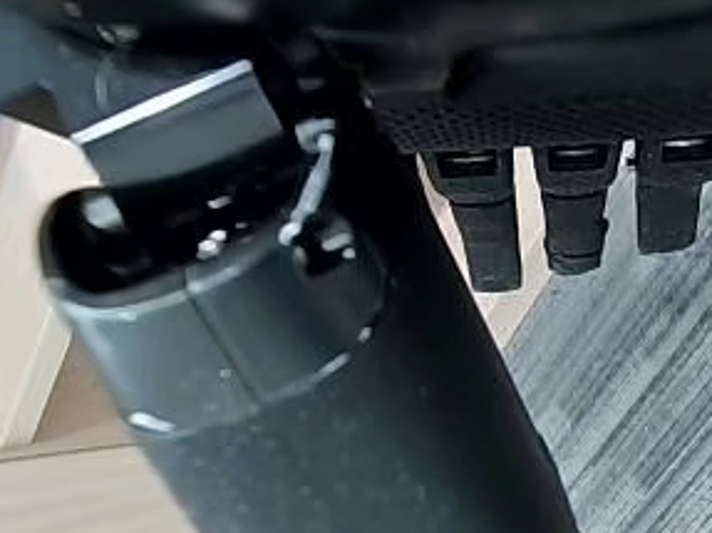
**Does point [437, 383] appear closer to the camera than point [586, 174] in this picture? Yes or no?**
Yes.

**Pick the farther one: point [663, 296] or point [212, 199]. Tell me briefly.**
It would be point [663, 296].

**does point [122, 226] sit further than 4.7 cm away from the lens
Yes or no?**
Yes.

